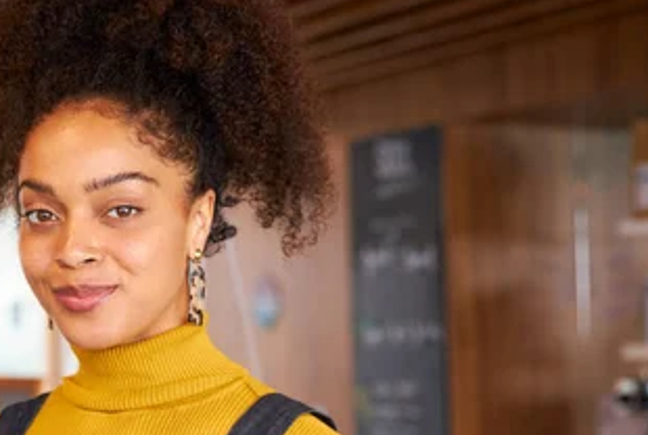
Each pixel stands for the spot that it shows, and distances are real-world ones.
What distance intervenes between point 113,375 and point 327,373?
16.1 ft

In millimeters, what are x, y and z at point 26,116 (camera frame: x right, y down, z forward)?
(-249, -85, 1249)

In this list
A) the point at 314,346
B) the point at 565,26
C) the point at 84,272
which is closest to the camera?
the point at 84,272

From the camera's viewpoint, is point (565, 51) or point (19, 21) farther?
point (565, 51)

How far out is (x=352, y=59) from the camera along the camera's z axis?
5426 millimetres

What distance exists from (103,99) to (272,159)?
18 cm

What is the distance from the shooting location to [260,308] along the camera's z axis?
643 cm

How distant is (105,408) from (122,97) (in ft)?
0.83

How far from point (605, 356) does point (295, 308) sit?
51.1 inches

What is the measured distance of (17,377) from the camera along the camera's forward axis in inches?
380

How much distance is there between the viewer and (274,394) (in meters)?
1.17

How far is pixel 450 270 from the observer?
544cm

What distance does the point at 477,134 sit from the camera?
550 centimetres

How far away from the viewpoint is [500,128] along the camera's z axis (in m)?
5.56

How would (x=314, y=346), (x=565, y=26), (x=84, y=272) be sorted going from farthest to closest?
(x=314, y=346) > (x=565, y=26) > (x=84, y=272)

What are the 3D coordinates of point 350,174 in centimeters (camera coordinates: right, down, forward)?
(10, -17, 597)

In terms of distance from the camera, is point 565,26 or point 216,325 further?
point 216,325

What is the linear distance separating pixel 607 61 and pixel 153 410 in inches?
152

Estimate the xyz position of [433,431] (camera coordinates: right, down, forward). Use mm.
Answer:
(401, 782, 5471)

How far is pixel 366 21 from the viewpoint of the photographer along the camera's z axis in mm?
4831

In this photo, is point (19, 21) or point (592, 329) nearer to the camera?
point (19, 21)

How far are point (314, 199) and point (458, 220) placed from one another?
413 centimetres

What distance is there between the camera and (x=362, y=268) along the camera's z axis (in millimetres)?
5843
